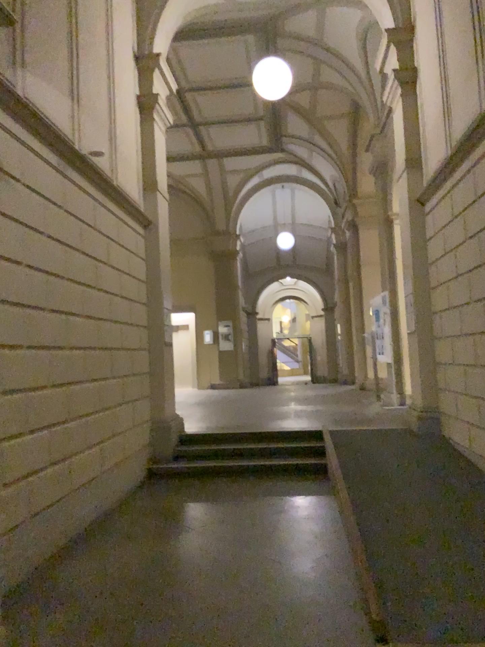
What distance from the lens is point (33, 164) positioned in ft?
12.3

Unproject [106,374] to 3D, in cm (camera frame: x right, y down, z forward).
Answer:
(-125, 53, 499)

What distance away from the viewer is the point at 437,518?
368 cm

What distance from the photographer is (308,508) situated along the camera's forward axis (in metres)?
4.46

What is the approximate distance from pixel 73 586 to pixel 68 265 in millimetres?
2290

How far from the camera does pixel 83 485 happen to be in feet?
14.3

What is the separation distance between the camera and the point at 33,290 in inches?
145

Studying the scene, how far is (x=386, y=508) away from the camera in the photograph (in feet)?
12.8

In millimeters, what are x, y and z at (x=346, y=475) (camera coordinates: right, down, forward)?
(920, 1395, 4746)

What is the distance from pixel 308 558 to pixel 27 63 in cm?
394

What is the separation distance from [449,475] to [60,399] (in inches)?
125

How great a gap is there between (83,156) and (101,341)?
5.36 ft

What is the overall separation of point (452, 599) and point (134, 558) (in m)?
1.97

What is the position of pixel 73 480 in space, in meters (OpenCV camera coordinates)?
(-1.30, 1.27, 4.18)

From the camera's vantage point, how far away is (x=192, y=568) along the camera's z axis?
336 cm

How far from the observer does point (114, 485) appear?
4992 mm

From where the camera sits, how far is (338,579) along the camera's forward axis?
10.3 ft
